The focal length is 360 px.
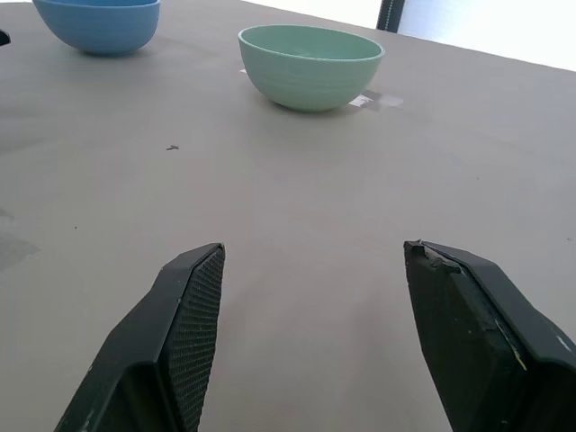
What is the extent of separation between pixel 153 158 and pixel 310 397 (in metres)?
0.19

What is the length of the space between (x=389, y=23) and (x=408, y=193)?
0.77 m

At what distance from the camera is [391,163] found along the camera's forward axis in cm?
25.8

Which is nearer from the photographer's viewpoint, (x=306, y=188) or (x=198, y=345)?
(x=198, y=345)

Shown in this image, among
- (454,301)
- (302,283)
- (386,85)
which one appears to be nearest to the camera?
(454,301)

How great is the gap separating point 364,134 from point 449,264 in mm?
232

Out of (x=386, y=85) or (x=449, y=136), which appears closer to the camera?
(x=449, y=136)

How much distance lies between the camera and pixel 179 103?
1.022 feet

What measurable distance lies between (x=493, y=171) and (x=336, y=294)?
0.19 meters

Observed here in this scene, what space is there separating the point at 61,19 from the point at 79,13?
2.3cm

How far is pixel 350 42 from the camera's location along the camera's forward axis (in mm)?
350

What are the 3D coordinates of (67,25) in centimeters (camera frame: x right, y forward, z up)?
(-21.3, 34.8, 18.9)

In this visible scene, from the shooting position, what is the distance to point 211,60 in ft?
1.36

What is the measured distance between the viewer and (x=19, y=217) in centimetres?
18.3

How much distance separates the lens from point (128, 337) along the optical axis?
62 millimetres

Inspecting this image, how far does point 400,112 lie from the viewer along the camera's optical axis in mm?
340

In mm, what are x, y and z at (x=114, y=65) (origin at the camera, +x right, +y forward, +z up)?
(-181, 380, 163)

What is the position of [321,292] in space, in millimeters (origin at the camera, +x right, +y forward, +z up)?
(16, 144, -31)

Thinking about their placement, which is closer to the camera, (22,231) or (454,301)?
(454,301)

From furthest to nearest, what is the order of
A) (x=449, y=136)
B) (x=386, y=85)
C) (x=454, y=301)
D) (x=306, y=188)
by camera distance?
(x=386, y=85), (x=449, y=136), (x=306, y=188), (x=454, y=301)

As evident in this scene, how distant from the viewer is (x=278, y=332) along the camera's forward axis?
0.12 m

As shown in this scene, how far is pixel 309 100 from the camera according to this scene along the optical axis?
0.952 ft
